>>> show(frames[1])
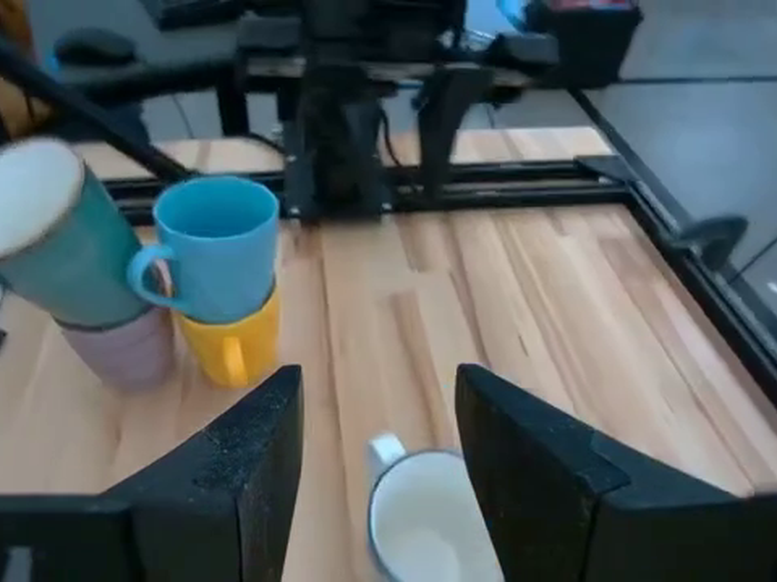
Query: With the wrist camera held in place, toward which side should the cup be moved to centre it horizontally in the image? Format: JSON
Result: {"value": "right"}
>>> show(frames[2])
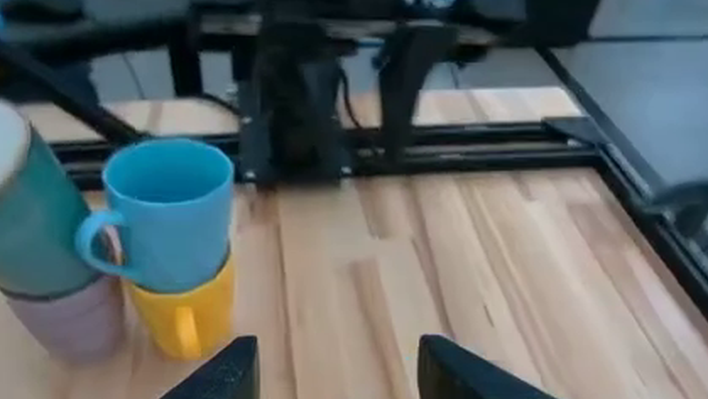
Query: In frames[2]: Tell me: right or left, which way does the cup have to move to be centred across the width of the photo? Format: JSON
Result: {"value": "right"}
